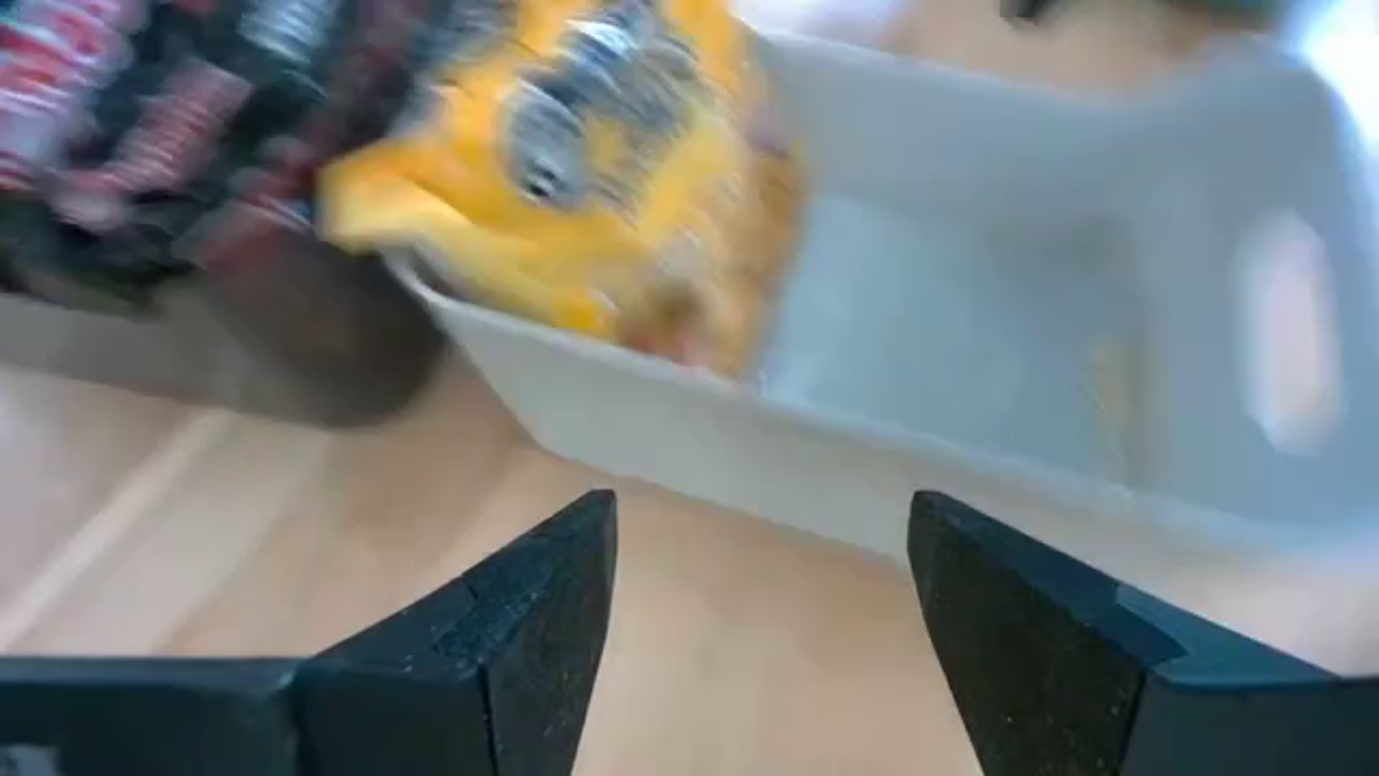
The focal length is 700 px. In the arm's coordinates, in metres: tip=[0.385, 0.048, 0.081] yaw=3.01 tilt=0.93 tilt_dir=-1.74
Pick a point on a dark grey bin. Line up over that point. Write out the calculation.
Dark grey bin: pixel (238, 354)
Where the gripper would land: (718, 647)
Error right in the image ≈ -0.123 m
Error up in the image ≈ 0.059 m
Image right, in the arm's axes = (cos(yaw), sin(yaw)) = (cos(3.01), sin(3.01)) = (-0.991, 0.131)
Image up, in the arm's axes = (-sin(yaw), cos(yaw)) = (-0.131, -0.991)
Move = error right × image right + error up × image up = -0.123 × (-0.991, 0.131) + 0.059 × (-0.131, -0.991) = (0.114, -0.075) m
Goal = tip + move = (0.385, 0.048) + (0.114, -0.075) = (0.499, -0.027) m
Length of the move = √(0.114² + (-0.075)²) = 0.136 m
Lined up to begin with (within 0.02 m)? 0.136 ≥ 0.02, so no
